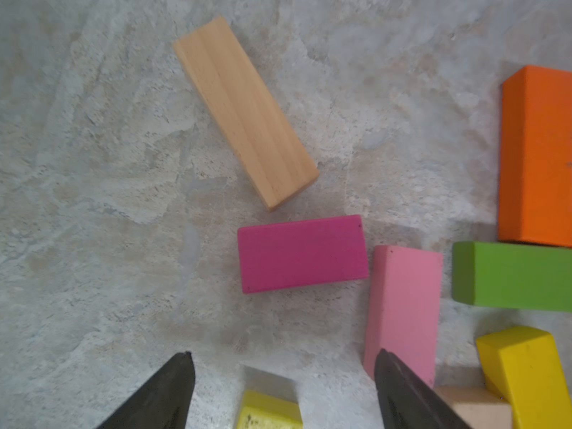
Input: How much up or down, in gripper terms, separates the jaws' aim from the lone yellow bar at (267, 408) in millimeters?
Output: down: 27 millimetres
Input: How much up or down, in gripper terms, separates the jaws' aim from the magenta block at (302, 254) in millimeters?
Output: up: 29 millimetres
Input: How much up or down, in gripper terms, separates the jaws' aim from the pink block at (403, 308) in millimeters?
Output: up: 9 millimetres
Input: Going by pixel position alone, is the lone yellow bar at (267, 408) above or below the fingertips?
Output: below
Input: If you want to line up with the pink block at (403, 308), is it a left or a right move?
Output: right
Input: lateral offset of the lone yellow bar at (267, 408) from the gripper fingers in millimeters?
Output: left: 8 millimetres
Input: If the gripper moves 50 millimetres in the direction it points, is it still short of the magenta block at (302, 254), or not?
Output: no
